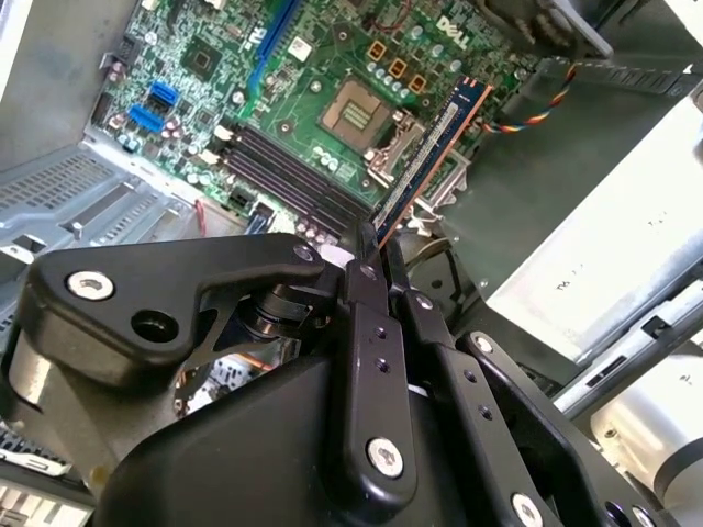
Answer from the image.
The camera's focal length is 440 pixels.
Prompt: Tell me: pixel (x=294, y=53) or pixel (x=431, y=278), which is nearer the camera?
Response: pixel (x=294, y=53)

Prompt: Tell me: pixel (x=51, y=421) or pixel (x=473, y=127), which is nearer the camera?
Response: pixel (x=51, y=421)

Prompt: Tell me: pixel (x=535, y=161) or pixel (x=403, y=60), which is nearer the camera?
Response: pixel (x=535, y=161)

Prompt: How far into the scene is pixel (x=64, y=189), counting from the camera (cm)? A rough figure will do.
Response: 27

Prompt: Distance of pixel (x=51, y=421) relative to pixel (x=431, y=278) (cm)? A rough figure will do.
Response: 35

